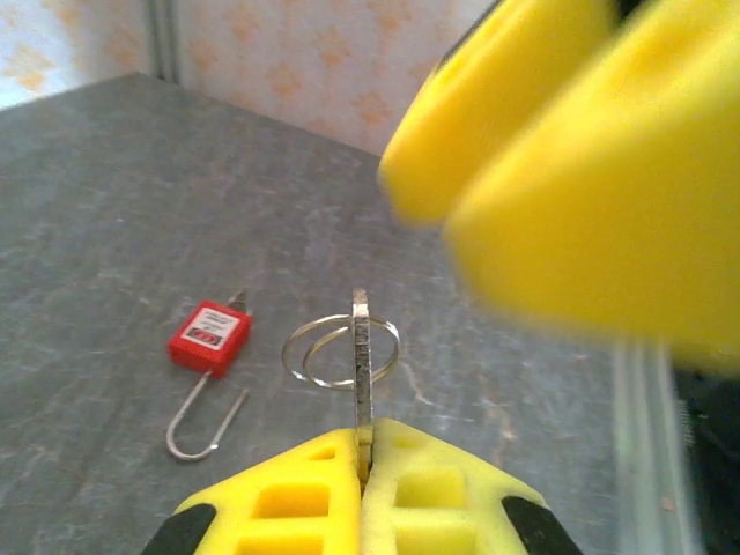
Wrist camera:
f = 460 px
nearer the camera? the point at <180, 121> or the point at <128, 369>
The point at <128, 369>.
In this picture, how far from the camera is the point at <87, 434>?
26.2 cm.
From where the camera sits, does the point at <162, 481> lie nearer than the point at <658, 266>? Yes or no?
No.
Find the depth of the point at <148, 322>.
33.1 cm.
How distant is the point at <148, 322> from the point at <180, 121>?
34.7 cm.
